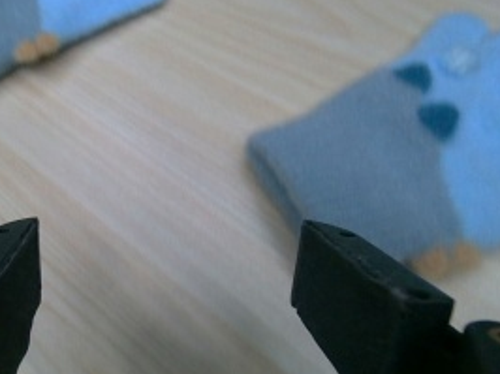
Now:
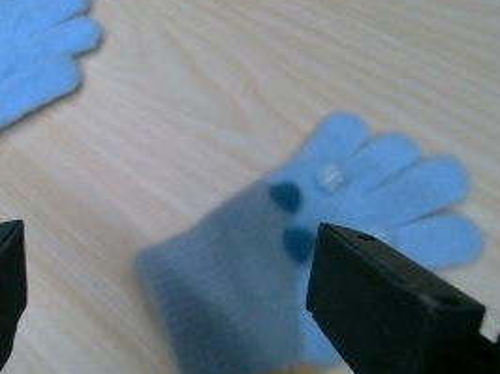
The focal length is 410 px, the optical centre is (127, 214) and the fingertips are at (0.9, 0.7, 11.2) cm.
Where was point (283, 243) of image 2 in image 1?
[419, 121]
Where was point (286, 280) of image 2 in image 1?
[428, 158]
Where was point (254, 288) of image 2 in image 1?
[390, 167]
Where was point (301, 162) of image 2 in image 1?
[421, 51]
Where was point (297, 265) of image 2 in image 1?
[440, 141]
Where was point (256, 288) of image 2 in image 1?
[392, 167]
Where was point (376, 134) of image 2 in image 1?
[496, 27]
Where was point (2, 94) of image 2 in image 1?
[87, 3]
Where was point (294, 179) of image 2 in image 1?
[422, 61]
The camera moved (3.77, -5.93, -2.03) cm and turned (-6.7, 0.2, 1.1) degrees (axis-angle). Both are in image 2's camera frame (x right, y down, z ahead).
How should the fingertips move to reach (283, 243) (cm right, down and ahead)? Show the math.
Same point in image 1: (419, 121)
Lens distortion: small
Without the rotation = (419, 121) rotated by (6.7, -0.2, -1.1) degrees = (425, 63)
Disparity in y = 63 - 243 = -180 px
Pixels from centre = 63 - 214 = -151 px
Depth = (focal length * move down - pixels from centre * move ahead) / disparity = (410 * (-5.93) - (-151) * (-2.03)) / (-180) = (-2431.3 - 306.53) / (-180) = -2737.83 / (-180) = 15.2 cm
Right of the camera = (x - centre x) * depth / focal length = (283 - 127) * 15.2 / 410 = 5.8 cm
Down from the camera = (y - centre y) * depth / focal length = (243 - 214) * 15.2 / 410 = 1.1 cm
From the fingertips = (right, down, depth) - fingertips = (5.8, 1.1, 15.2) - (0.9, 0.7, 11.2) = (4.9, 0.4, 4.0) cm
Would the fingertips close on that exact spot? no
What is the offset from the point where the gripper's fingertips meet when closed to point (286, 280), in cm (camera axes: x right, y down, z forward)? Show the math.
Same point in image 1: (428, 158)
Lens distortion: small
Without the rotation = (428, 158) rotated by (6.7, -0.2, -1.1) degrees = (431, 102)
Disparity in y = 102 - 280 = -178 px
Pixels from centre = 102 - 214 = -112 px
Depth = (focal length * move down - pixels from centre * move ahead) / disparity = (410 * (-5.93) - (-112) * (-2.03)) / (-178) = (-2431.3 - 227.36) / (-178) = -2658.66 / (-178) = 14.9 cm
Right of the camera = (x - centre x) * depth / focal length = (286 - 127) * 14.9 / 410 = 5.8 cm
Down from the camera = (y - centre y) * depth / focal length = (280 - 214) * 14.9 / 410 = 2.4 cm
From the fingertips = (right, down, depth) - fingertips = (5.8, 2.4, 14.9) - (0.9, 0.7, 11.2) = (4.9, 1.7, 3.7) cm
Would the fingertips close on that exact spot? no
